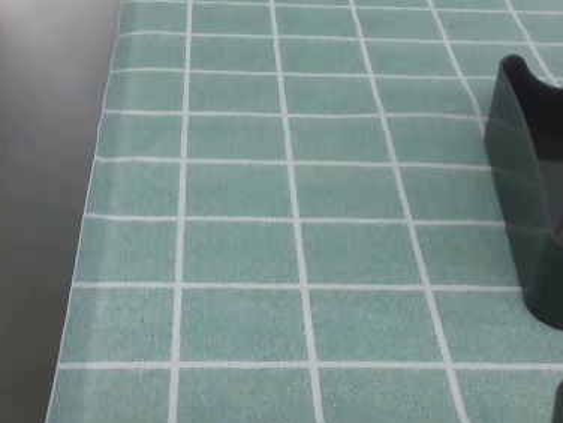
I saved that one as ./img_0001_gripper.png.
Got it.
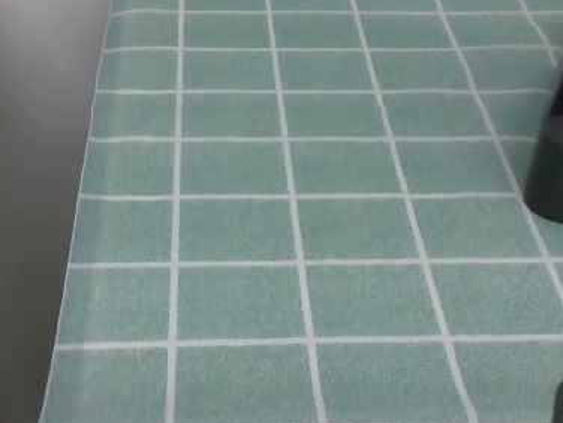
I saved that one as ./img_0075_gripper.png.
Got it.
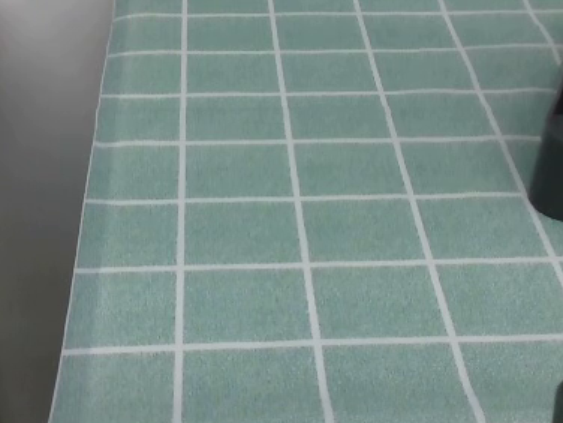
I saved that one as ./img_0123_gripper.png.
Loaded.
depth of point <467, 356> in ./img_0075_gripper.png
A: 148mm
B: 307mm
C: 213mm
B
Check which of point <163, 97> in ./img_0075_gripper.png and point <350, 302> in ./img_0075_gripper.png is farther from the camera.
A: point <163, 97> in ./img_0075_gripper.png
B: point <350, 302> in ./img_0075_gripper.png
A
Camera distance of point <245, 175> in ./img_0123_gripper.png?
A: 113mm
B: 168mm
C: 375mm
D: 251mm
C
